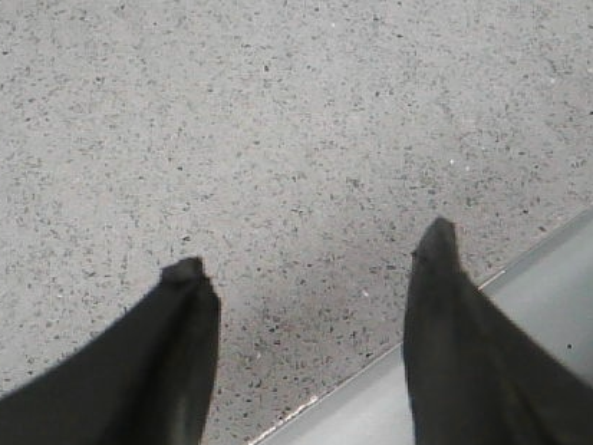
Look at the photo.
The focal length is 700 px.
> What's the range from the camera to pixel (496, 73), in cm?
37.7 cm
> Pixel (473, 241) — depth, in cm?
35.0 cm
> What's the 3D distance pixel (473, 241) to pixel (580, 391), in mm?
273 mm
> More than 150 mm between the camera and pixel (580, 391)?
no
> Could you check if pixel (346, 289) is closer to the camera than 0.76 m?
yes
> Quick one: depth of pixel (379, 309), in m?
0.342 m
